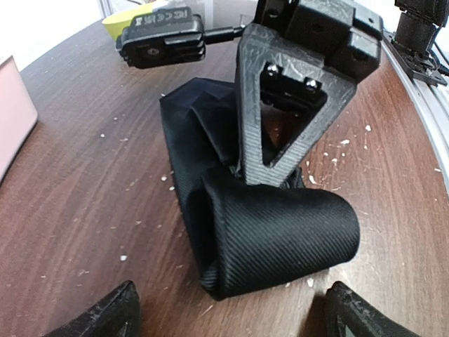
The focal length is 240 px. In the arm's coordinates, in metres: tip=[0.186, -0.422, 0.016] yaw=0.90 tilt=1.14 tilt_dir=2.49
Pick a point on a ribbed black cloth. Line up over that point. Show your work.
Ribbed black cloth: pixel (261, 236)
Going straight down, the gripper lands at: (233, 298)
Error right in the picture ~ 0.010 m
Error up in the picture ~ 0.014 m
Picture right, in the arm's axes = (cos(yaw), sin(yaw)) = (cos(0.90), sin(0.90)) = (0.622, 0.783)
Picture up, in the arm's axes = (-sin(yaw), cos(yaw)) = (-0.783, 0.622)
Move = error right * picture right + error up * picture up = 0.010 * (0.622, 0.783) + 0.014 * (-0.783, 0.622) = (-0.005, 0.017) m
Target = tip + move = (0.186, -0.422) + (-0.005, 0.017) = (0.181, -0.405) m
Distance to move = sqrt((-0.005)**2 + 0.017**2) = 0.018 m
Lined up already (within 0.02 m)? 0.018 < 0.02, so yes
